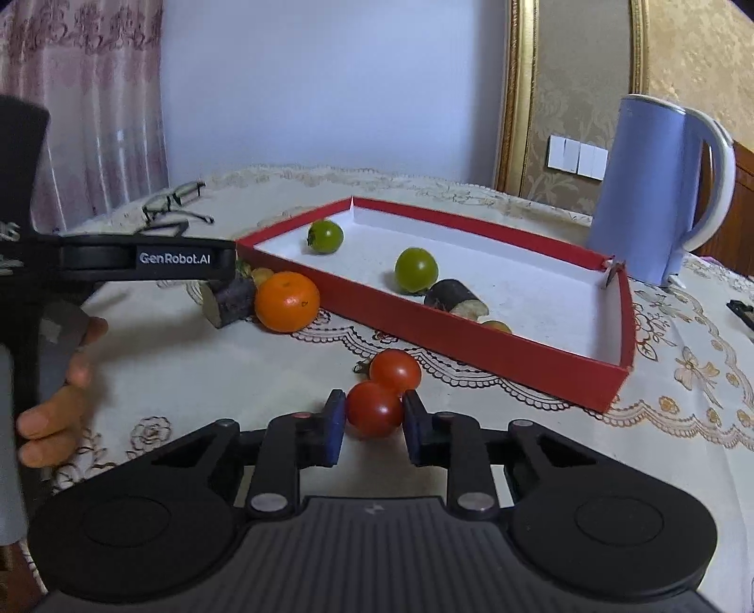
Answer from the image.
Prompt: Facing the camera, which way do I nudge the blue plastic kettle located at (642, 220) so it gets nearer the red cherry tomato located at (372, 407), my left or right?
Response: right

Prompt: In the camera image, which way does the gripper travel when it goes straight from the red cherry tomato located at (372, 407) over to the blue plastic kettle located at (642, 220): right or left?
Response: right

